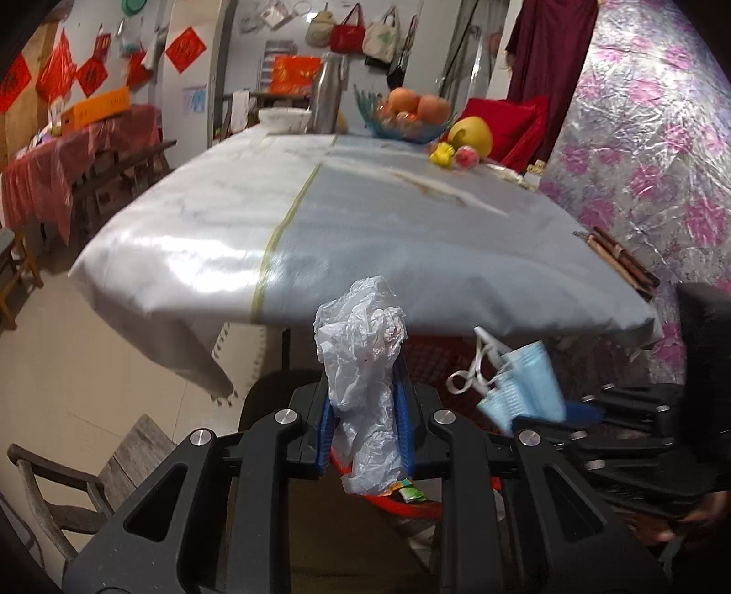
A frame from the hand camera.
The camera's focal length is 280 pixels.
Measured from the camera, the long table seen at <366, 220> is 259 millimetres away.
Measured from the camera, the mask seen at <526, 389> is 148 millimetres away.
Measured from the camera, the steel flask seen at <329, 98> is 533 millimetres away.
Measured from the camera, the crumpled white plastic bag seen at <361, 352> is 93 millimetres away.
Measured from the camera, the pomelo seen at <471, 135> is 628 millimetres away.
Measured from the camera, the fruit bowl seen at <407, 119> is 584 millimetres away.
